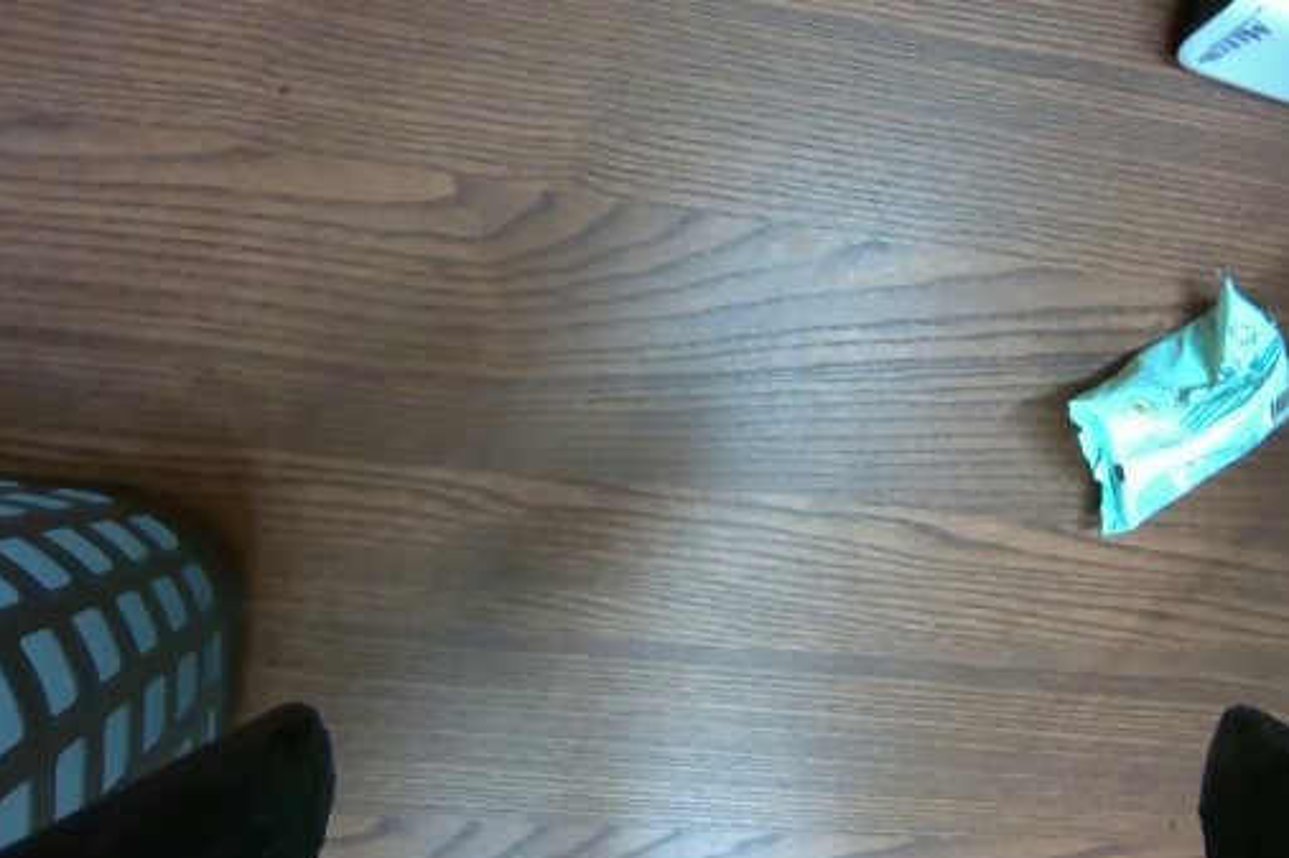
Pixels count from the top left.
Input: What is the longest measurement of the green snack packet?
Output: 10.7 cm.
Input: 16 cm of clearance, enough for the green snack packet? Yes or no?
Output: Yes.
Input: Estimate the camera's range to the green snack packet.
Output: 37.7 cm.
